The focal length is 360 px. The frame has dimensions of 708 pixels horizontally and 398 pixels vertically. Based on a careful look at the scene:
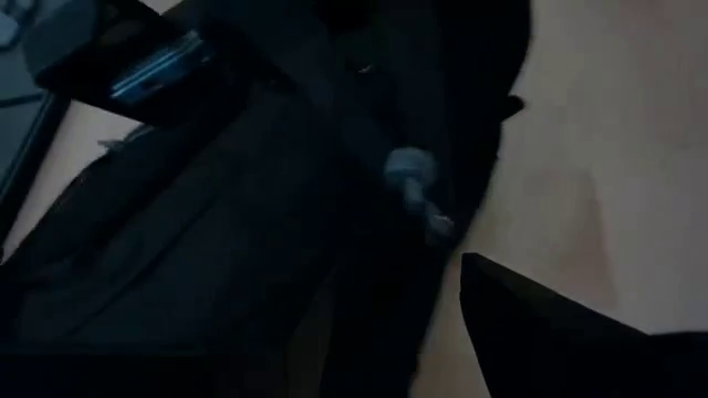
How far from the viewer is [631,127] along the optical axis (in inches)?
9.93

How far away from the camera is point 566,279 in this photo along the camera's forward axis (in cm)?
22.6

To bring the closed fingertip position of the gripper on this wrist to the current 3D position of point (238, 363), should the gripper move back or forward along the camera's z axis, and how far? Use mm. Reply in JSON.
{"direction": "back", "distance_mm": 67}

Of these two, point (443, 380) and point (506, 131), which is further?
point (506, 131)

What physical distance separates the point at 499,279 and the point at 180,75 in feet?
0.428

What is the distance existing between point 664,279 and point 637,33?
194 mm

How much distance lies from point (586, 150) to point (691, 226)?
0.076 meters

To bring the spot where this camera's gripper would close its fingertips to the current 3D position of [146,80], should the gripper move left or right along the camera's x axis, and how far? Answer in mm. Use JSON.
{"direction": "left", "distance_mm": 85}

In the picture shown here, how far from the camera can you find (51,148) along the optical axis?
425 millimetres

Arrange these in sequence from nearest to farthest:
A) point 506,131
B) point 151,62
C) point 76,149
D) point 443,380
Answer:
point 151,62
point 443,380
point 506,131
point 76,149

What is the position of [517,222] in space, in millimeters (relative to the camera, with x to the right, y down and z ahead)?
(111, 14, 248)

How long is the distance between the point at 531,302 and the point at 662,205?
0.229 meters

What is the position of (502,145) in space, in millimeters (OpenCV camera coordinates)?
(112, -44, 273)

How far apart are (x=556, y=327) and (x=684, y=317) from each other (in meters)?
0.215

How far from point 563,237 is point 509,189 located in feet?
0.156

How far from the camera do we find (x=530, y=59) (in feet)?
0.969

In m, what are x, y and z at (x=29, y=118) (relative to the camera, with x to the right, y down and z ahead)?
(-0.404, -0.103, 0.437)

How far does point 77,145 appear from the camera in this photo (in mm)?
413

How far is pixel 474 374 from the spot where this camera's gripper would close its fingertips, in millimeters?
154

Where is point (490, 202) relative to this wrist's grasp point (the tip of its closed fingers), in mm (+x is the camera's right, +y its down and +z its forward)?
(87, -19, 149)

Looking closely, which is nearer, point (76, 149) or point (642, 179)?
point (642, 179)

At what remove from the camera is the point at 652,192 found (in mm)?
232

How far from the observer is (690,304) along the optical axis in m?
0.204

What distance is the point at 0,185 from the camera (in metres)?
0.398

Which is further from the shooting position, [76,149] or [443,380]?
[76,149]

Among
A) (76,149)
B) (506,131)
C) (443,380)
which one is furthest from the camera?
(76,149)

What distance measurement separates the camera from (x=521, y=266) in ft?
0.776
